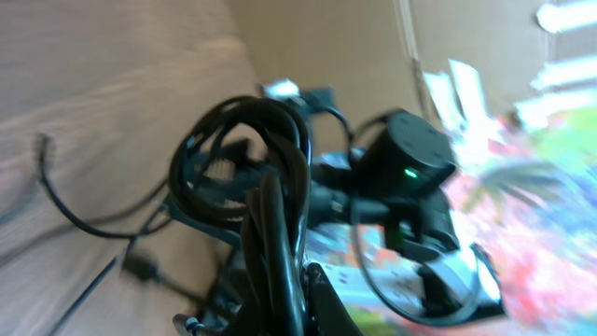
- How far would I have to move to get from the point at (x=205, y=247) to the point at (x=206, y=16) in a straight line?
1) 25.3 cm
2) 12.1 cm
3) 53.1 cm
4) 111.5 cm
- 3
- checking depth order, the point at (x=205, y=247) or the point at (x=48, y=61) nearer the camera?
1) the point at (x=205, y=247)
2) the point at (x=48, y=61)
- 2
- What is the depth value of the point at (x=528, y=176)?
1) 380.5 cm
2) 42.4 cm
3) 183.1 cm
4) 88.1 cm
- 4
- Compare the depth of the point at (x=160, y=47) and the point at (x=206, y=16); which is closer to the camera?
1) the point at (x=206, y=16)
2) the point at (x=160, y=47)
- 2
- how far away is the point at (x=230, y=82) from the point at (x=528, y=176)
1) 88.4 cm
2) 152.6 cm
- 1
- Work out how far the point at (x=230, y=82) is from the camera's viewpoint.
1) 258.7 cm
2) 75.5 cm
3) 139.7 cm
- 2
